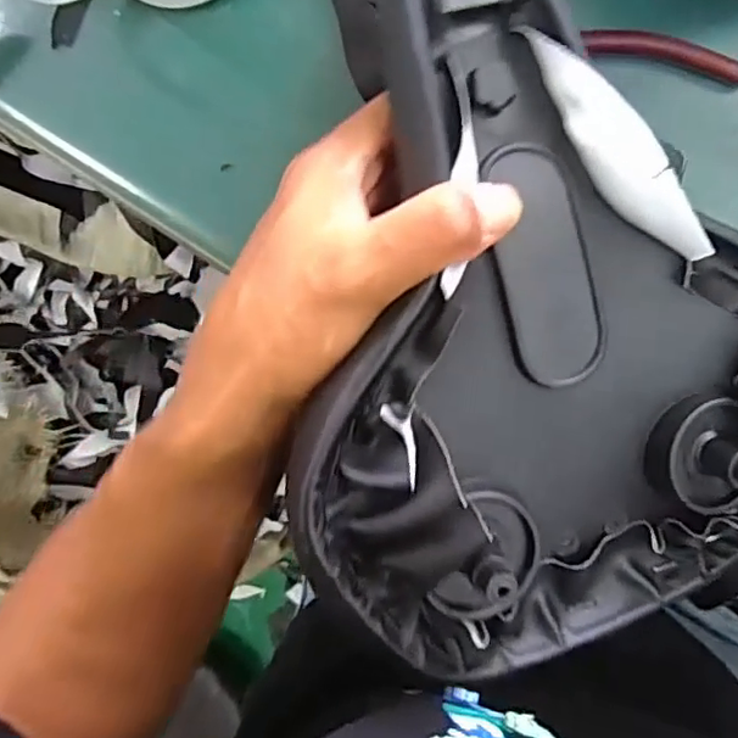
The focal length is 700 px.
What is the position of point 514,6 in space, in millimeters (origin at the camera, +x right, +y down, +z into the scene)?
(45, -113, 201)

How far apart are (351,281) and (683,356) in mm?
125

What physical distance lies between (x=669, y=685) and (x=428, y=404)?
0.933ft

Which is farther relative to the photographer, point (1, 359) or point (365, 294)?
point (1, 359)

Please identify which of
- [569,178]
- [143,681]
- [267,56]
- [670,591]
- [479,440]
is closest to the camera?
[569,178]

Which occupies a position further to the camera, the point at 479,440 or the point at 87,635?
the point at 87,635

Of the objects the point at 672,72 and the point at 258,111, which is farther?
the point at 258,111

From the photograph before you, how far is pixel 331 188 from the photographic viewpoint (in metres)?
0.210

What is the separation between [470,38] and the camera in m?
0.203

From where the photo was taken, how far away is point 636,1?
0.888 ft

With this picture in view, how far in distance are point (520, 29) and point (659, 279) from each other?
9.3 centimetres

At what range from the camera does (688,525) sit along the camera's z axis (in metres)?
0.250

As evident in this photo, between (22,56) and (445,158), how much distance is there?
25.2 centimetres

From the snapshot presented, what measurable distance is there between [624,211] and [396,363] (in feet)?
0.280

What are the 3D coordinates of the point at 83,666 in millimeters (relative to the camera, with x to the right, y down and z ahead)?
(-97, 100, 274)

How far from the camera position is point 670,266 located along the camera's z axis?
218 mm

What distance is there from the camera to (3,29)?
33.1 centimetres

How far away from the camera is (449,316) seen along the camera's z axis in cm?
19.5

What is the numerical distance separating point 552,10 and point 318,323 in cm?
11.9

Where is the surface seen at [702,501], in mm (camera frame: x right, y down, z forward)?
(116, 45, 238)

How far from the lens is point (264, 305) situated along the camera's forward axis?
19.9 cm

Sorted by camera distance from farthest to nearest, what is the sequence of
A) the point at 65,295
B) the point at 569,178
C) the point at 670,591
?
the point at 65,295 > the point at 670,591 > the point at 569,178

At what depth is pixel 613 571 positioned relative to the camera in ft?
0.839
